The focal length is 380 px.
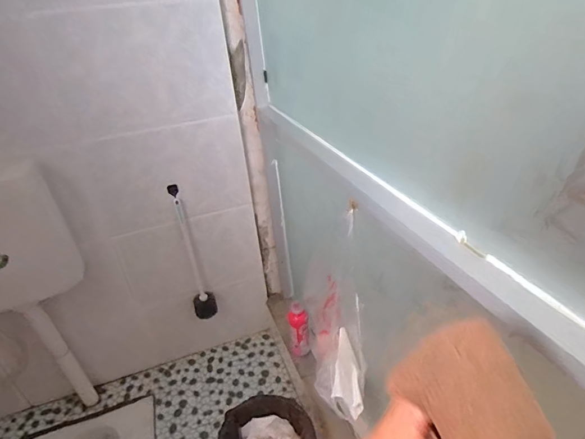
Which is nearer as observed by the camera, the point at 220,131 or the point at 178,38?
the point at 178,38

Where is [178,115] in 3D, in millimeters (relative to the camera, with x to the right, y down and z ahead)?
(-334, -304, 1104)

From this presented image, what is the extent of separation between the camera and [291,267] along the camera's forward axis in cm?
146.5

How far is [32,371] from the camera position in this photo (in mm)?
1259

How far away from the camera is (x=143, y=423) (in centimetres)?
134.2

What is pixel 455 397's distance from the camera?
9.78 inches

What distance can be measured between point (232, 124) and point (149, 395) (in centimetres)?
103.4

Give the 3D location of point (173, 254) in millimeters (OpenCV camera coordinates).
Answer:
(-405, 119, 1283)

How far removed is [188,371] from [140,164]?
0.831 m

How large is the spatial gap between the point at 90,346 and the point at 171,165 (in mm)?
721

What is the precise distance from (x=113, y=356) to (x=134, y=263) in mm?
411

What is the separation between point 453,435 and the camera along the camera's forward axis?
0.764 feet

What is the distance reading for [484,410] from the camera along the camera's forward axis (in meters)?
0.238

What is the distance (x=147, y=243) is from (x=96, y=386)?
0.627m

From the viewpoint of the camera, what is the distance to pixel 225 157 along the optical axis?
118.8 cm

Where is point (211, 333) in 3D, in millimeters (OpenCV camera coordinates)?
(-324, 455, 1513)

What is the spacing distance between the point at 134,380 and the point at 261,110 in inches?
43.58

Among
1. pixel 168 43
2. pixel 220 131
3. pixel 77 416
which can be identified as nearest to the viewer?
pixel 168 43

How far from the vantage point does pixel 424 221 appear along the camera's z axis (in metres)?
0.507

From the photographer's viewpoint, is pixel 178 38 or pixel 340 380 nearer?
pixel 340 380

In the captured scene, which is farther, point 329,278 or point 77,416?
point 77,416

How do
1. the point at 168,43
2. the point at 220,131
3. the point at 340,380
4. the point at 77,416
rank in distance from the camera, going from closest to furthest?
the point at 340,380, the point at 168,43, the point at 220,131, the point at 77,416

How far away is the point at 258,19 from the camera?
1.010m
